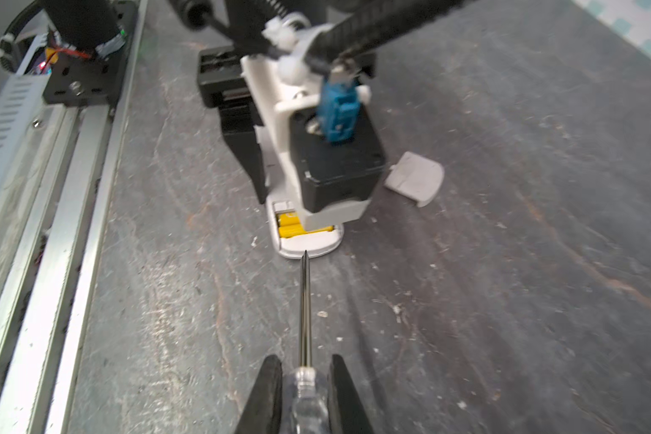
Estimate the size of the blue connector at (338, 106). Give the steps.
Actual size ≈ 2.1 cm
Edge pixels: (337, 143), (339, 83)
Size in the image = sqrt((339 - 337)^2 + (143 - 83)^2) = 60 px
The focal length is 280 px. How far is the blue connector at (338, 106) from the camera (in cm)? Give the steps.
Distance = focal length * actual size / size in the image = 280 * 2.1 / 60 = 9.8 cm
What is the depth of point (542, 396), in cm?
18.6
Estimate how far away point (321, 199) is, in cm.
11.0
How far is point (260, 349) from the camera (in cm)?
19.1
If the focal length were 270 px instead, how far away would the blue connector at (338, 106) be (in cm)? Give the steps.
Distance = focal length * actual size / size in the image = 270 * 2.1 / 60 = 9.4 cm
